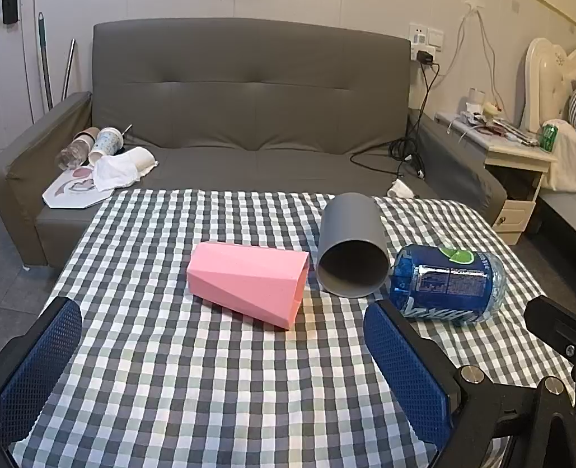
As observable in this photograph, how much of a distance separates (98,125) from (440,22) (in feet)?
4.65

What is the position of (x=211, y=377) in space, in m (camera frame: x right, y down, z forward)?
(-0.054, 0.111, 0.245)

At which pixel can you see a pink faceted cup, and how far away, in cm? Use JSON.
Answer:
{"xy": [248, 281], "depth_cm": 27.3}

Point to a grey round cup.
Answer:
(351,246)

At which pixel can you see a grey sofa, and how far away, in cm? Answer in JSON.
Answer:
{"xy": [251, 111], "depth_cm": 111.0}

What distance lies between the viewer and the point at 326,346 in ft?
0.94

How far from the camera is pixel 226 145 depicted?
1.14 meters

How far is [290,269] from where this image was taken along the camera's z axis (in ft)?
0.89

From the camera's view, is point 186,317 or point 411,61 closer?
point 186,317

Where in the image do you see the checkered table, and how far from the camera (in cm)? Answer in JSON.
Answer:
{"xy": [211, 385], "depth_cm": 23.9}

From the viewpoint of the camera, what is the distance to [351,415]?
0.23 metres

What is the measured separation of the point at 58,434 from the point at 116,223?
274 mm

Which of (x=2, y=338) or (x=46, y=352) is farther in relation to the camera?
(x=2, y=338)

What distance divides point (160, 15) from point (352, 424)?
128.1 centimetres

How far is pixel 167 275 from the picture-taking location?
0.33 m

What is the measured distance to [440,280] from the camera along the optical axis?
0.950 feet

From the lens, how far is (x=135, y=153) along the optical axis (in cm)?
92.0

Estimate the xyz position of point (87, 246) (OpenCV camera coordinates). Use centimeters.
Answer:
(-22.3, 1.8, 34.0)

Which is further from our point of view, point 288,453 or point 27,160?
point 27,160

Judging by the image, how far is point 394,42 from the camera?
1085mm

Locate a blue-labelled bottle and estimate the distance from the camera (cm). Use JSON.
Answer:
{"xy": [448, 282], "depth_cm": 29.0}

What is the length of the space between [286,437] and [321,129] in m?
1.09
